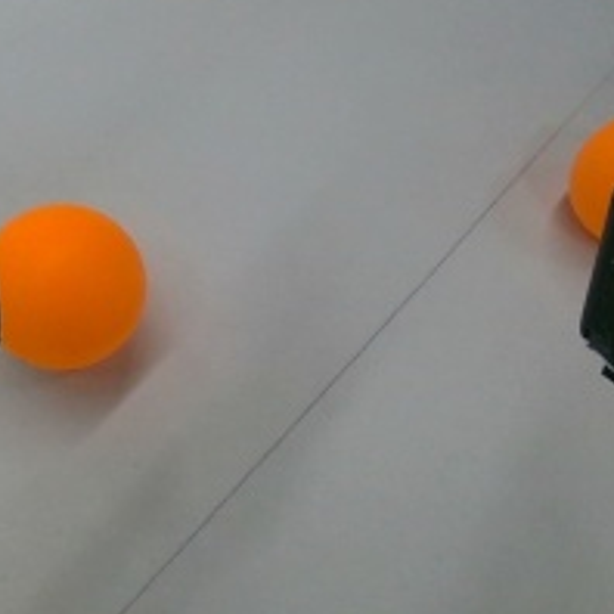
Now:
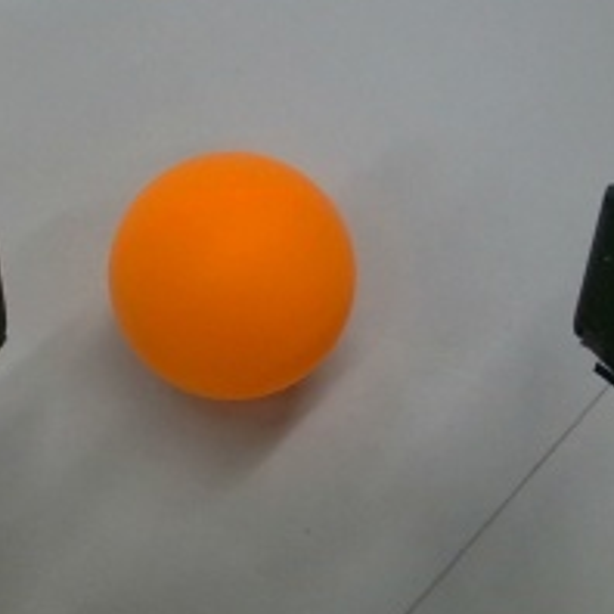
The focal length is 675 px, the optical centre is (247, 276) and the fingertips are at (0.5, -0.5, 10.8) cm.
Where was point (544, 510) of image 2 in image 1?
[314, 436]
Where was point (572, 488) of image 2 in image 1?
[335, 421]
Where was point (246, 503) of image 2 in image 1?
[91, 448]
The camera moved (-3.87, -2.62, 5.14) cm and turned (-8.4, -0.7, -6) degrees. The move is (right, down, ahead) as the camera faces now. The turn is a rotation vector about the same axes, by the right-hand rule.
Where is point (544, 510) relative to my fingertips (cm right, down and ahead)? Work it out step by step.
In image 1: (314, 436)
Lens distortion: small
Without the rotation = (314, 436) rotated by (8.4, 0.7, 6) degrees = (309, 341)
Parallax in x = 309 - 544 = -235 px
Pixels from centre = 309 - 247 = 62 px
Depth = (focal length * move right - pixels from centre * move ahead) / parallax = (675 * (-3.87) - 62 * 5.14) / (-235) = (-2612.25 - 318.68) / (-235) = -2930.93 / (-235) = 12.5 cm
Right of the camera = (x - centre x) * depth / focal length = (544 - 247) * 12.5 / 675 = 5.5 cm
Down from the camera = (y - centre y) * depth / focal length = (510 - 276) * 12.5 / 675 = 4.3 cm
Offset = (right, down, depth) - fingertips = (5.5, 4.3, 12.5) - (0.5, -0.5, 10.8) = (5.0, 4.8, 1.7) cm
Between the fingers? no
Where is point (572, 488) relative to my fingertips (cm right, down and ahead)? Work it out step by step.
In image 1: (335, 421)
Lens distortion: small
Without the rotation = (335, 421) rotated by (8.4, 0.7, 6) degrees = (331, 329)
Parallax in x = 331 - 572 = -241 px
Pixels from centre = 331 - 247 = 84 px
Depth = (focal length * move right - pixels from centre * move ahead) / parallax = (675 * (-3.87) - 84 * 5.14) / (-241) = (-2612.25 - 431.76) / (-241) = -3044.01 / (-241) = 12.6 cm
Right of the camera = (x - centre x) * depth / focal length = (572 - 247) * 12.6 / 675 = 6.1 cm
Down from the camera = (y - centre y) * depth / focal length = (488 - 276) * 12.6 / 675 = 4.0 cm
Offset = (right, down, depth) - fingertips = (6.1, 4.0, 12.6) - (0.5, -0.5, 10.8) = (5.6, 4.5, 1.8) cm
Between the fingers? no
